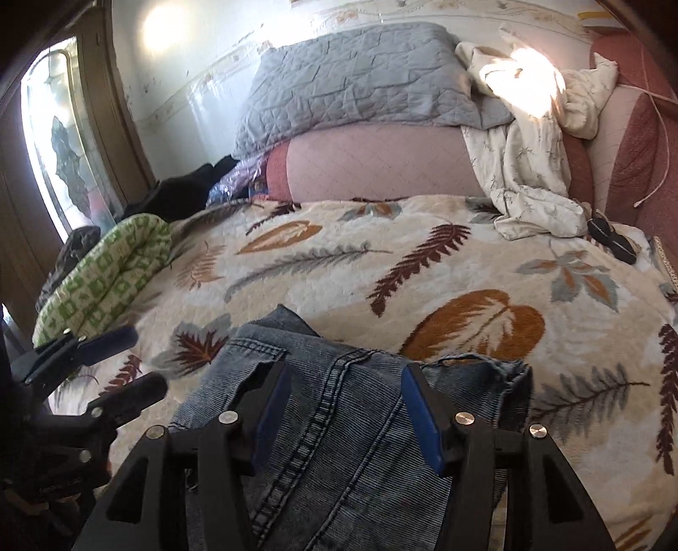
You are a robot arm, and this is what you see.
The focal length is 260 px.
Question: Find the distance between the spot at pixel x=476, y=193 and the camera. Answer in cm.
Answer: The distance between the lens and the spot at pixel x=476, y=193 is 42.7 centimetres.

Question: What depth would a depth sensor at the camera report for the spot at pixel x=218, y=218 in cm?
Answer: The spot at pixel x=218, y=218 appears at a camera distance of 59.8 centimetres.

Question: How far into the scene is the spot at pixel x=411, y=472, counting from the camera in cm?
Answer: The camera sees the spot at pixel x=411, y=472 at a depth of 12.1 centimetres.

Question: Which sits further from the lens, the spot at pixel x=153, y=225 or the spot at pixel x=354, y=380?
Answer: Checking the spot at pixel x=354, y=380 against the spot at pixel x=153, y=225, the farther from the camera turns out to be the spot at pixel x=153, y=225.

Question: Say how much deeper the spot at pixel x=413, y=214 sits than the spot at pixel x=231, y=502. Answer in cm.
Answer: Along the optical axis, the spot at pixel x=413, y=214 is offset behind the spot at pixel x=231, y=502 by 39.9 centimetres.

Question: What distance separates the spot at pixel x=218, y=218 from the spot at pixel x=476, y=193 in cm?
Answer: The segment joining the spot at pixel x=218, y=218 and the spot at pixel x=476, y=193 has a length of 60.8 centimetres.

